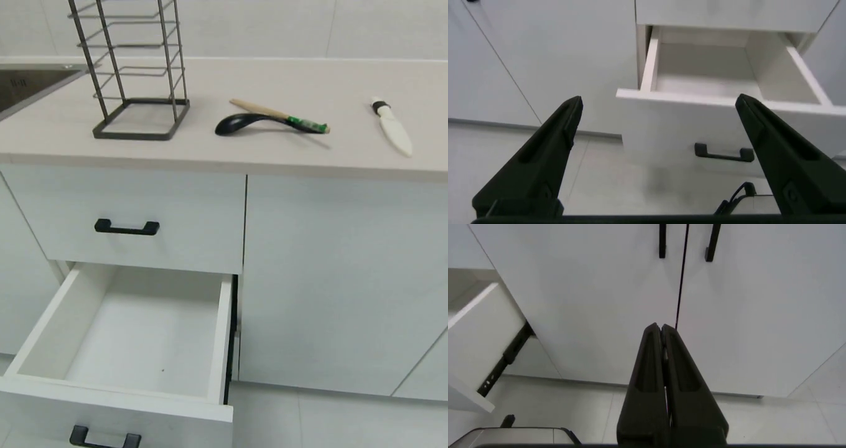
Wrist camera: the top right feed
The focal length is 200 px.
The camera sees point [668, 175] at a depth of 0.76 m.
Measured in 3D, the distance from point [658, 212] to point [778, 106] is 0.55 m.
Of point [609, 67] and point [466, 86], the one with the larger depth is point [466, 86].
Measured from the camera, point [658, 212] sits behind point [706, 150] by 0.32 m.
